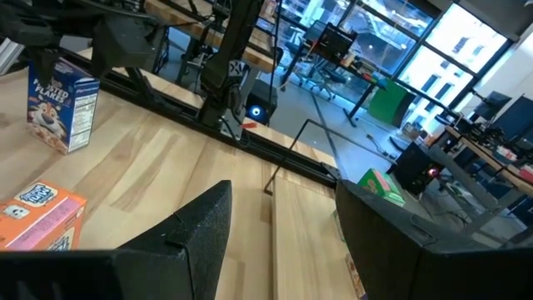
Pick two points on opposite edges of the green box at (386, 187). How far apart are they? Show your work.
Real size ≈ 6.7 cm
Endpoints: (364, 175), (400, 194)
Size in pixels = √((400 - 364)² + (194 - 175)²) = 41 px
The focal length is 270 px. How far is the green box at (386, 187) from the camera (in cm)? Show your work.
Distance from the camera = focal length · real size / size in pixels = 270 · 6.7 / 41 = 44.1 cm
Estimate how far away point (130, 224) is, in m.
0.365
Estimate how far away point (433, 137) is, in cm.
371.3
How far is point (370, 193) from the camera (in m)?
0.091
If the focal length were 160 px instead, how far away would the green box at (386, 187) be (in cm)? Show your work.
Distance from the camera = focal length · real size / size in pixels = 160 · 6.7 / 41 = 26.1 cm
